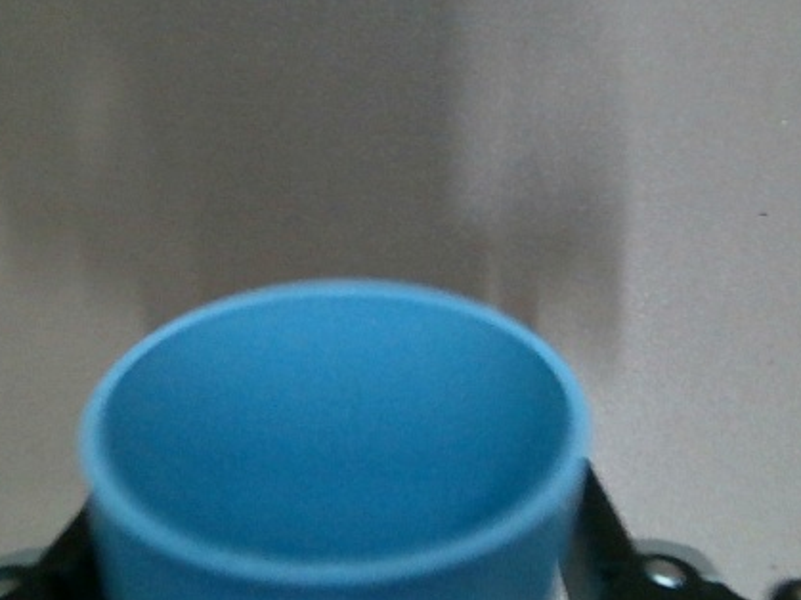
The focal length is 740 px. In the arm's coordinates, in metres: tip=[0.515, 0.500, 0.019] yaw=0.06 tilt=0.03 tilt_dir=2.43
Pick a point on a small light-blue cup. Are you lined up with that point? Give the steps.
Small light-blue cup: pixel (337, 467)
Going straight down, the gripper lands at: (355, 482)
Offset right in the image ~ -0.003 m
Offset up in the image ~ 0.008 m
Image right, in the arm's axes = (cos(yaw), sin(yaw)) = (cos(0.06), sin(0.06)) = (0.998, 0.060)
Image up, in the arm's axes = (-sin(yaw), cos(yaw)) = (-0.060, 0.998)
Move = offset right * image right + offset up * image up = -0.003 * (0.998, 0.060) + 0.008 * (-0.060, 0.998) = (-0.003, 0.008) m
New position = tip + move = (0.515, 0.500) + (-0.003, 0.008) = (0.512, 0.508) m
Distance to move = sqrt((-0.003)**2 + 0.008**2) = 0.009 m
Lined up (within 0.02 m)? 0.009 < 0.02, so yes
